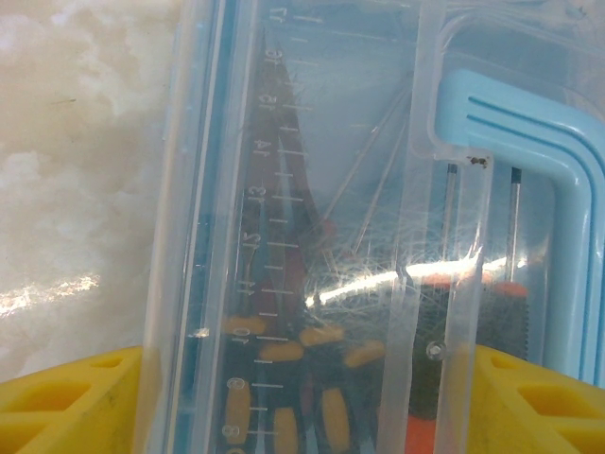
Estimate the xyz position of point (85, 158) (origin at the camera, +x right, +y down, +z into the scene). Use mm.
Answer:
(-101, -34, 177)

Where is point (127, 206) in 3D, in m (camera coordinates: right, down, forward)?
(-0.084, -0.012, 0.184)

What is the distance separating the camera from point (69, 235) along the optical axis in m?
0.175

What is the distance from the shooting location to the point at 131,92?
184 millimetres

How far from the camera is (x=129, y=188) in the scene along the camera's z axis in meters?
0.184

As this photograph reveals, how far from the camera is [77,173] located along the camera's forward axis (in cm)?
17.6

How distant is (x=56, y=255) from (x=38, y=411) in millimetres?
128

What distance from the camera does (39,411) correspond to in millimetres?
67

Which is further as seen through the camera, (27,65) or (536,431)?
(27,65)

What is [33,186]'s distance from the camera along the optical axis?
0.558 ft

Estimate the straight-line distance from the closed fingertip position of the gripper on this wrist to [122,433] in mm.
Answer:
45

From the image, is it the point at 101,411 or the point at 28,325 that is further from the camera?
the point at 28,325

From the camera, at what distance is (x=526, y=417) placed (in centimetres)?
6.0

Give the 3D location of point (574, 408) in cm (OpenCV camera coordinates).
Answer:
(4.9, 3.1, 6.5)

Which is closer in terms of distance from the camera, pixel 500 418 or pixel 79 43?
pixel 500 418

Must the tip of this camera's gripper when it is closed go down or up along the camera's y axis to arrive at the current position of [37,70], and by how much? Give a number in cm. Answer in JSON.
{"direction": "up", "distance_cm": 10.8}

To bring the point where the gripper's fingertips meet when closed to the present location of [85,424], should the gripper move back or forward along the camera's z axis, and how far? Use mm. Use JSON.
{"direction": "back", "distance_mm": 34}

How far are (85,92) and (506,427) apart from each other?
204mm

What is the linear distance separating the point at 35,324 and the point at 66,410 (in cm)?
13.9

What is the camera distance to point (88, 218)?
178 mm

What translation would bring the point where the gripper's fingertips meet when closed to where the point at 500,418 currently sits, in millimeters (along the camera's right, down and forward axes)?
(33, -3, -34)

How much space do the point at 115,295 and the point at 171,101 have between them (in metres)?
0.100

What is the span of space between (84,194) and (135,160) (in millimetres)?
29

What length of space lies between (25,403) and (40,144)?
0.146 metres

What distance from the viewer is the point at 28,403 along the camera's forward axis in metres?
0.064
